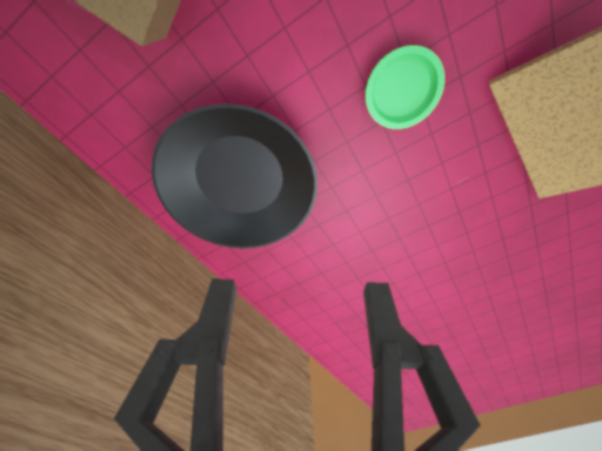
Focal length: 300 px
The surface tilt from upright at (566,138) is 63 deg.
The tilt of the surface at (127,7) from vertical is 90 deg.
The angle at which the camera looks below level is 53 deg.
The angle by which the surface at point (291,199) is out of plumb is 57 deg.
